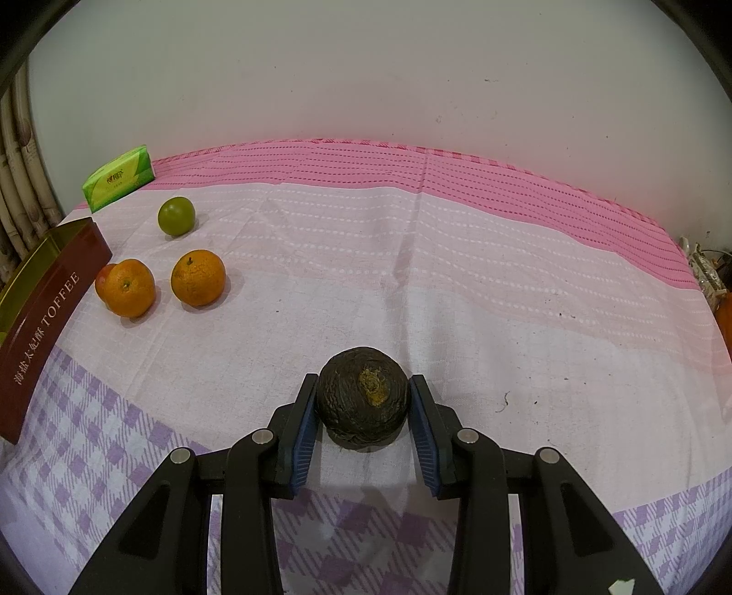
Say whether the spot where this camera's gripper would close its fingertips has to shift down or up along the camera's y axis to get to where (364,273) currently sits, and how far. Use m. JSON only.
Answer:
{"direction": "up", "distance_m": 0.060}

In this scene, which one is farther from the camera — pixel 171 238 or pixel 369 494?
pixel 171 238

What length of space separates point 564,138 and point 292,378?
1.414 ft

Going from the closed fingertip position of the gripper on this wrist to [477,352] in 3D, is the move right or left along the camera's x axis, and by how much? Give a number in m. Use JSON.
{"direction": "right", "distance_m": 0.058}

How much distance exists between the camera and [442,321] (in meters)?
0.148

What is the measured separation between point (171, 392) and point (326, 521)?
3.96 inches

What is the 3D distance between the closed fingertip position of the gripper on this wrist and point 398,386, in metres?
0.030

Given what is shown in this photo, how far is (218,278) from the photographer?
0.500ft

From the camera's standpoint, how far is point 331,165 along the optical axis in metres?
0.289

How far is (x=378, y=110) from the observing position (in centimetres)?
30.9

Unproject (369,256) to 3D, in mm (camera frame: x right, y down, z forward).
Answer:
(3, -36, 184)

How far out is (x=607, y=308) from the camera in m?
0.158

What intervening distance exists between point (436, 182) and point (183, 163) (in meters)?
0.405

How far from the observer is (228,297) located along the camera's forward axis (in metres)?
0.161

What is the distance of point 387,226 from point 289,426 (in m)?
0.164

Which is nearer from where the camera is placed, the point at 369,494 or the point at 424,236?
the point at 369,494

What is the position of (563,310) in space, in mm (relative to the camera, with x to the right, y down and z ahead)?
(135, -1, 157)

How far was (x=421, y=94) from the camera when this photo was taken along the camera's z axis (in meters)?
0.281

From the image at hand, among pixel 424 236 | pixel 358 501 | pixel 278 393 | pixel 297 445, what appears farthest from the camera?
pixel 424 236

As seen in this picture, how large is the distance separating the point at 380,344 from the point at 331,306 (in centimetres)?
3.7

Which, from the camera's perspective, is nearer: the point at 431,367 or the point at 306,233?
the point at 431,367

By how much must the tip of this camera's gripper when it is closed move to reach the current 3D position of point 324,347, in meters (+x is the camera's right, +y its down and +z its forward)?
(-0.021, -0.018, 0.011)

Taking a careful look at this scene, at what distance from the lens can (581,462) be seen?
0.093 meters

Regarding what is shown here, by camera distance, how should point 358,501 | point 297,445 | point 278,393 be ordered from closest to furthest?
point 297,445 < point 358,501 < point 278,393

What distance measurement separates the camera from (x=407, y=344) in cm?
13.9

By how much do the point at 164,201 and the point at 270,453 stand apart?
340mm

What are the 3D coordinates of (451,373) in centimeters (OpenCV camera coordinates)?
(4.2, 3.0, 12.9)
